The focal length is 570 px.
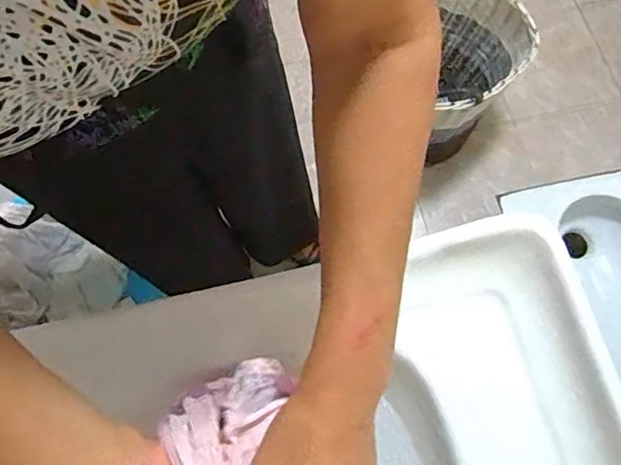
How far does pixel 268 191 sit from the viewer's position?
0.814m

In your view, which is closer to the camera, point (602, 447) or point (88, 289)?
point (602, 447)

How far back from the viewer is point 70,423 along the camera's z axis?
0.356 m

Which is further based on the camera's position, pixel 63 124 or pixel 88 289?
pixel 88 289

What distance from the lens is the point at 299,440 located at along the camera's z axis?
34.9 cm

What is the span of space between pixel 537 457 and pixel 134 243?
1.707ft

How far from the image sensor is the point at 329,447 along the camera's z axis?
0.345m

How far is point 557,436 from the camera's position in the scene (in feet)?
1.631

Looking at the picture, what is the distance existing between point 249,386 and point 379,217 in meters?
0.185

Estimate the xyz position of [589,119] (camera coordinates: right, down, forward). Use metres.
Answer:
(0.767, -0.317, 1.536)

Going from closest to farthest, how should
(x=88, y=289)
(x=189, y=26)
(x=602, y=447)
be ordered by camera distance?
(x=189, y=26)
(x=602, y=447)
(x=88, y=289)

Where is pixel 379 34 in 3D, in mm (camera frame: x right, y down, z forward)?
(38, -111, 304)

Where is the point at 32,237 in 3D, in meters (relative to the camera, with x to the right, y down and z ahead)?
(-0.533, 0.003, 1.088)

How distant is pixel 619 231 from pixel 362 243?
1.388 m

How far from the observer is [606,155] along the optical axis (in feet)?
4.847

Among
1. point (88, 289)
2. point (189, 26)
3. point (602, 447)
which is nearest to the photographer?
point (189, 26)

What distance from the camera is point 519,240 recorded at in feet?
1.675

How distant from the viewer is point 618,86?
155.7cm

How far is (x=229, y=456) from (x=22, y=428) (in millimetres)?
132

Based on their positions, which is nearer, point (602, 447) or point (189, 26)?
point (189, 26)

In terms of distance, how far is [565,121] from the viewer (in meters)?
1.525

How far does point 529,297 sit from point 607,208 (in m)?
1.154

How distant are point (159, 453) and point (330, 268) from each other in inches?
6.77
